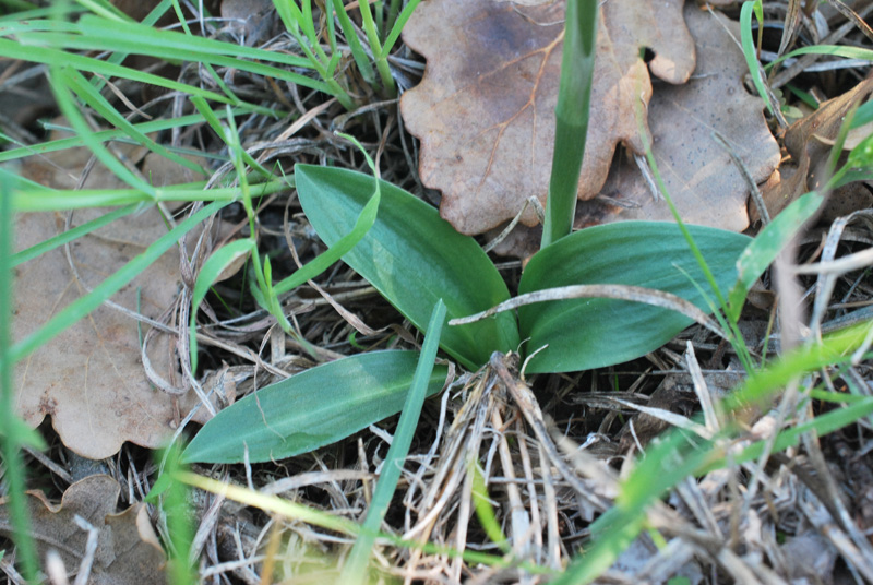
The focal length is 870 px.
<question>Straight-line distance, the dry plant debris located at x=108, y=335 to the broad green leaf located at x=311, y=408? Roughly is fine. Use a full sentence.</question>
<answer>The straight-line distance between the dry plant debris located at x=108, y=335 and the broad green leaf located at x=311, y=408 is 0.07 meters.</answer>
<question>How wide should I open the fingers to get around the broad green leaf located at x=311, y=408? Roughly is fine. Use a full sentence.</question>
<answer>Measured across, the broad green leaf located at x=311, y=408 comes to 0.02 meters.</answer>
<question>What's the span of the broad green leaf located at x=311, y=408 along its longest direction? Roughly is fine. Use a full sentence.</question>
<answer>The span of the broad green leaf located at x=311, y=408 along its longest direction is 0.06 meters.</answer>
